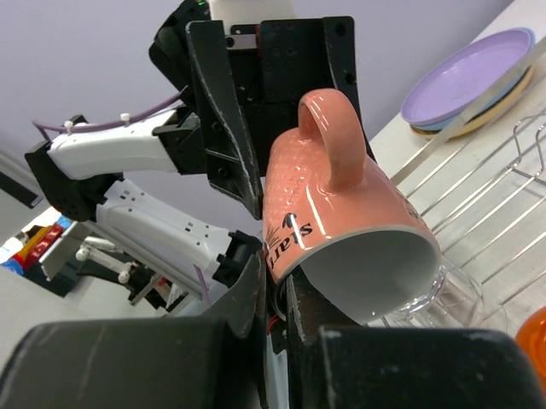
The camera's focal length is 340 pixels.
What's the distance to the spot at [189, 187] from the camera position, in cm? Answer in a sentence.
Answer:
The spot at [189, 187] has a depth from the camera of 79.8 centimetres.
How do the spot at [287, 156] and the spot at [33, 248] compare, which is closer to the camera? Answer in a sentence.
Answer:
Depth-wise, of the spot at [287, 156] and the spot at [33, 248], the nearer is the spot at [287, 156].
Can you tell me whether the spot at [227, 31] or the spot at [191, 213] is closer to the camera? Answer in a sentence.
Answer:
The nearer to the camera, of the spot at [227, 31] and the spot at [191, 213], is the spot at [227, 31].
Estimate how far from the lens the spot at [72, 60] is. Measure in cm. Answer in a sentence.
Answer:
The z-distance from the camera to the spot at [72, 60] is 63.4 centimetres.
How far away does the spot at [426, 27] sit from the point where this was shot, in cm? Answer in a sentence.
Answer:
The camera sees the spot at [426, 27] at a depth of 69.2 centimetres.
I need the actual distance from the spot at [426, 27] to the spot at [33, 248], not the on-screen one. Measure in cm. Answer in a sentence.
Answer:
As the crow flies, the spot at [426, 27] to the spot at [33, 248] is 290.8 centimetres.
